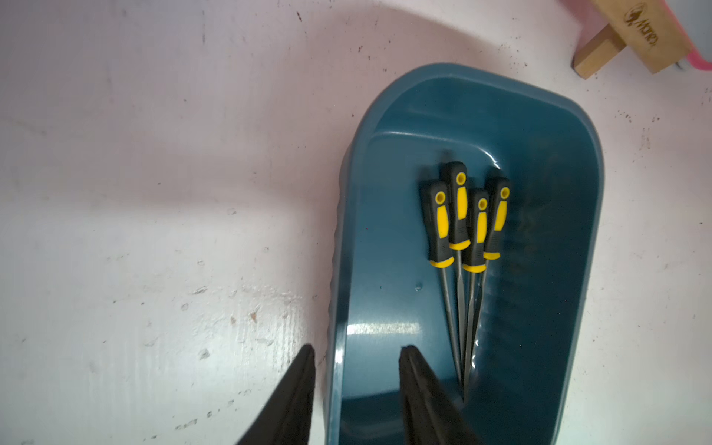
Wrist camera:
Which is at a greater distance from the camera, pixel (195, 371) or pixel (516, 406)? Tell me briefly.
Pixel (516, 406) sits farther back.
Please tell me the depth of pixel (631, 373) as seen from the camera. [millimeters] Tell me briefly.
Depth: 312 mm.
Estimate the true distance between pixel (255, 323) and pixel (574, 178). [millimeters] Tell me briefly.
I get 223 mm.
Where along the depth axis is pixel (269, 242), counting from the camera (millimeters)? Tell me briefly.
The camera is 153 mm from pixel (269, 242).
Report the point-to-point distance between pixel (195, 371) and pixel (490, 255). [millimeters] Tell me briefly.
Around 215 mm, point to point.
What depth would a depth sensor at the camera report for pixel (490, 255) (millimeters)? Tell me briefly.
Maybe 195 mm.
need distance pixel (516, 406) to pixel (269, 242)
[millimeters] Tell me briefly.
It's about 208 mm.
